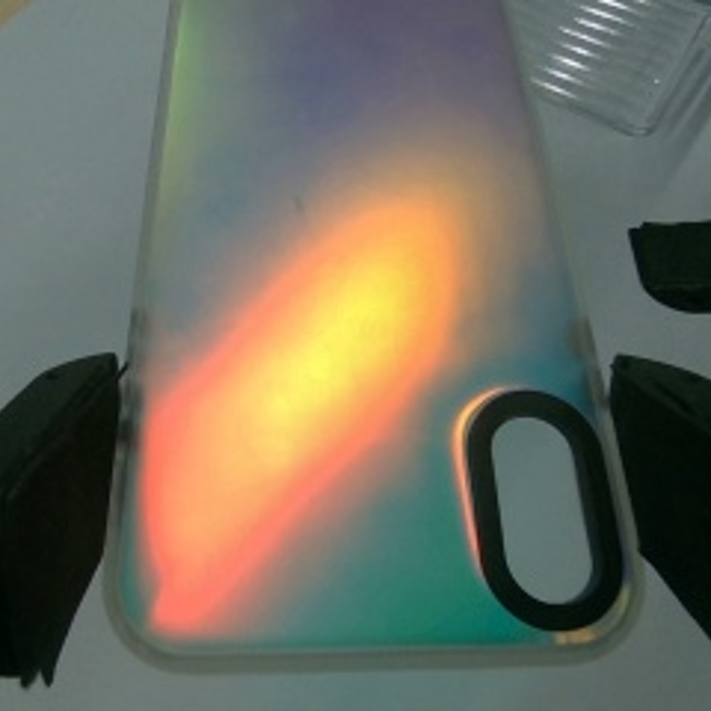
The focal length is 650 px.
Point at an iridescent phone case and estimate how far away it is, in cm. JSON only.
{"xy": [359, 330], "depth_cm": 9.1}
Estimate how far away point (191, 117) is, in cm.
11.6
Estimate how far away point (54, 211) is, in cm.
32.8
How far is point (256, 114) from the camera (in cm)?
11.5
